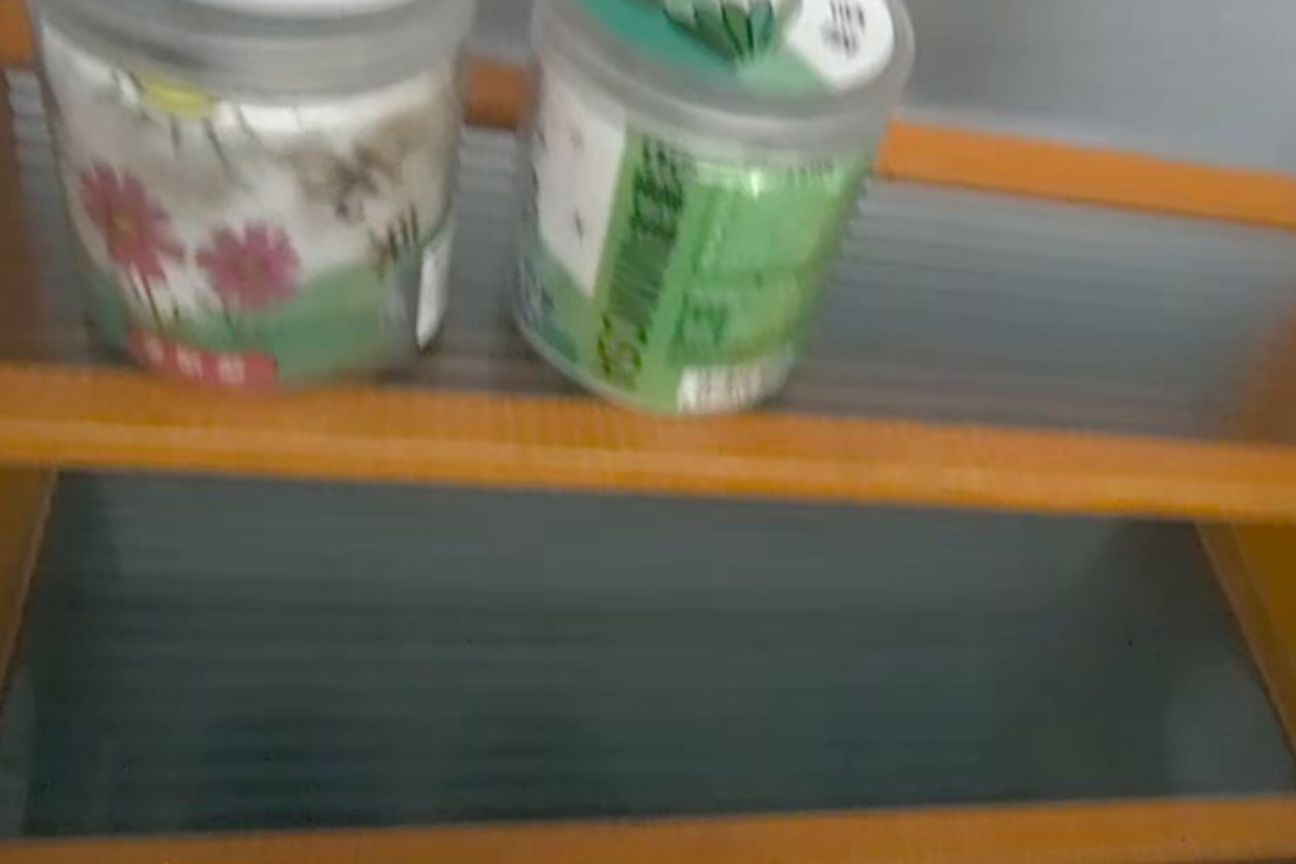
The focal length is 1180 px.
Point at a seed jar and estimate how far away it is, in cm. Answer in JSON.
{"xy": [717, 34], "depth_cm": 23.9}
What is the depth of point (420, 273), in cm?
26.2
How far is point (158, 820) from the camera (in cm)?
34.4
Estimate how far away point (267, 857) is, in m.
0.33
